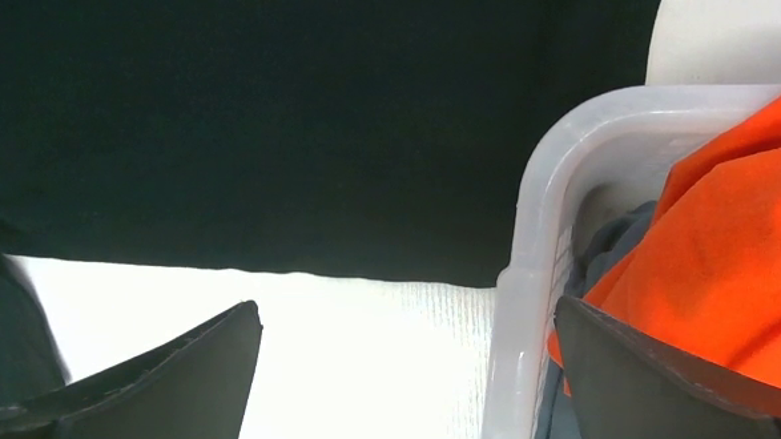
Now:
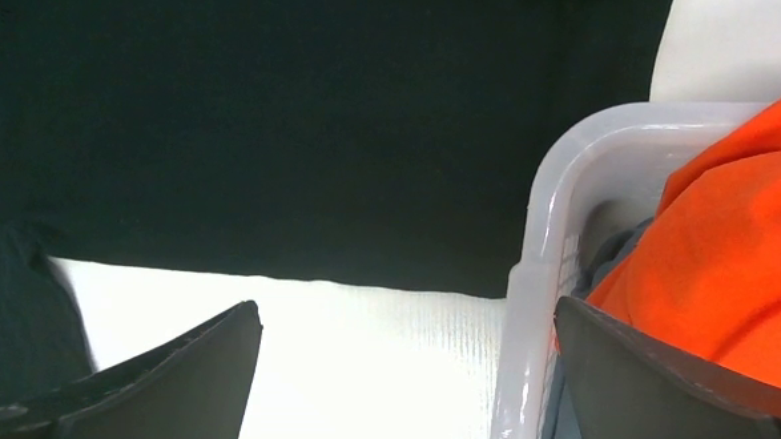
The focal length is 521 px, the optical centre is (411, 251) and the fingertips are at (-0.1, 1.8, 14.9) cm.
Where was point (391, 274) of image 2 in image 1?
[374, 265]
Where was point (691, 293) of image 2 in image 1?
[701, 304]
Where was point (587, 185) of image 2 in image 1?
[582, 176]
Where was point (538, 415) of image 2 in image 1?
[531, 421]
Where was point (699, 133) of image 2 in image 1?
[707, 119]
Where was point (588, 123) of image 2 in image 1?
[583, 110]
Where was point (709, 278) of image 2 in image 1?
[721, 290]
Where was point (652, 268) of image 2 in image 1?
[657, 273]
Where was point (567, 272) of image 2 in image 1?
[560, 269]
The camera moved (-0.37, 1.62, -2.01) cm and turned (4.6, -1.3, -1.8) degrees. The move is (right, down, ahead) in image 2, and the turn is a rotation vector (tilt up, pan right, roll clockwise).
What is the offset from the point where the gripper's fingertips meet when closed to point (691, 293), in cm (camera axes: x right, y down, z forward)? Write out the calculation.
In image 1: (701, 304)
Lens distortion: small
Without the rotation = (701, 304) rotated by (-4.6, 1.3, 1.8) degrees = (718, 357)
Disparity in y = 357 − 293 = 64 px
Pixels from centre = 357 − 251 = 106 px
Depth = (focal length × move down − pixels from centre × move ahead) ÷ disparity = (521 × 1.62 − 106 × (-2.01)) ÷ 64 = (844.02 − (-213.06)) ÷ 64 = 1057.08 ÷ 64 = 16.5 cm
Right of the camera = (x − centre x) × depth ÷ focal length = (691 − 411) × 16.5 ÷ 521 = 8.9 cm
Down from the camera = (y − centre y) × depth ÷ focal length = (293 − 251) × 16.5 ÷ 521 = 1.3 cm
From the fingertips = (right, down, depth) − fingertips = (8.9, 1.3, 16.5) − (-0.1, 1.8, 14.9) = (9.0, -0.5, 1.6) cm
Between the fingers? no
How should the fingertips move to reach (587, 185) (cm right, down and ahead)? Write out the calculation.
In image 1: (582, 176)
Lens distortion: small
Without the rotation = (582, 176) rotated by (-4.6, 1.3, 1.8) degrees = (595, 223)
Disparity in y = 223 − 185 = 38 px
Pixels from centre = 223 − 251 = -28 px
Depth = (focal length × move down − pixels from centre × move ahead) ÷ disparity = (521 × 1.62 − (-28) × (-2.01)) ÷ 38 = (844.02 − 56.28) ÷ 38 = 787.74 ÷ 38 = 20.7 cm
Right of the camera = (x − centre x) × depth ÷ focal length = (587 − 411) × 20.7 ÷ 521 = 7.0 cm
Down from the camera = (y − centre y) × depth ÷ focal length = (185 − 251) × 20.7 ÷ 521 = -2.6 cm
From the fingertips = (right, down, depth) − fingertips = (7.0, -2.6, 20.7) − (-0.1, 1.8, 14.9) = (7.1, -4.4, 5.8) cm
Between the fingers? no
